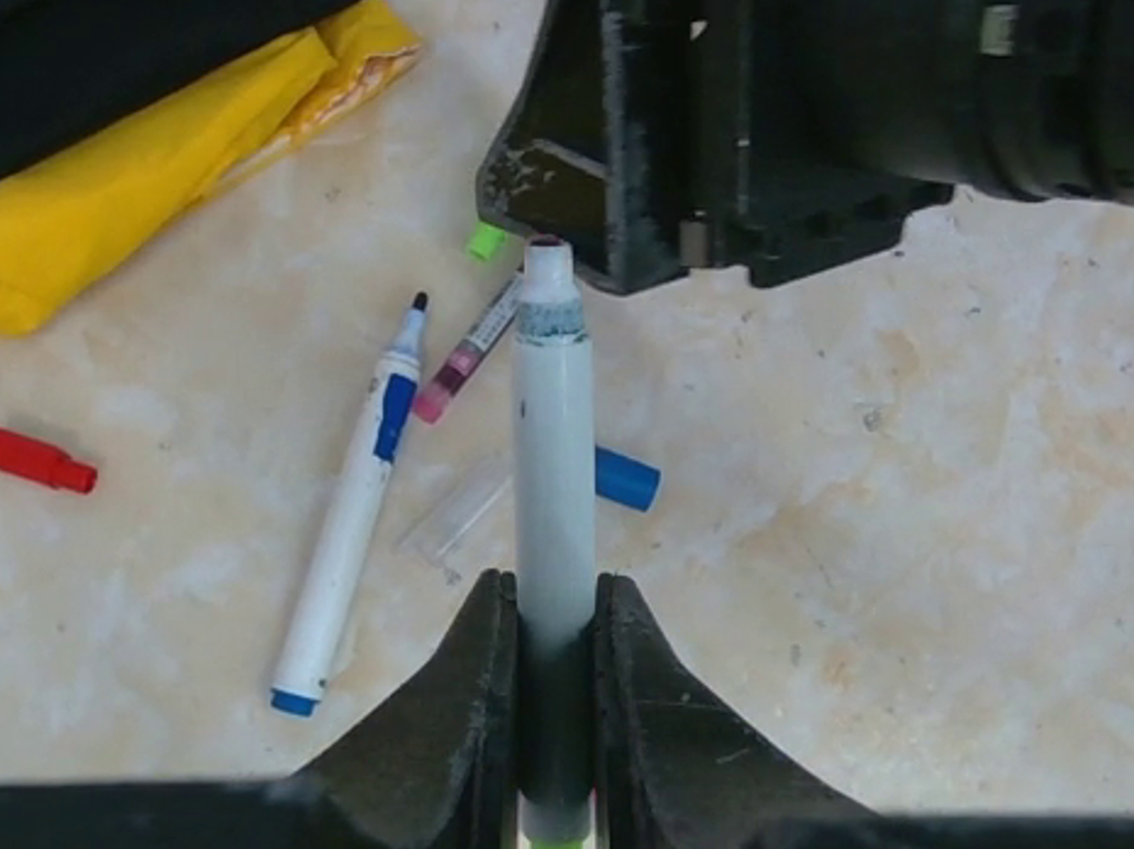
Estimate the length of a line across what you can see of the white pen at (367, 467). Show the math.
True size ≈ 13.9 cm
Edge pixels: (288, 714), (424, 294)
Size in the image = √((424 - 288)² + (714 - 294)²) = 441 px
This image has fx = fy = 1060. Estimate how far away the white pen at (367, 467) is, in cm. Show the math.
Depth = focal length · true size / size in the image = 1060 · 13.9 / 441 = 33.4 cm
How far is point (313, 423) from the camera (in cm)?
34.1
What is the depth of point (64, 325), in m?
0.336
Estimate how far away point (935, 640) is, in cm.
35.4
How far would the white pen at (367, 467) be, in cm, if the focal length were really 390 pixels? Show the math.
Depth = focal length · true size / size in the image = 390 · 13.9 / 441 = 12.3 cm
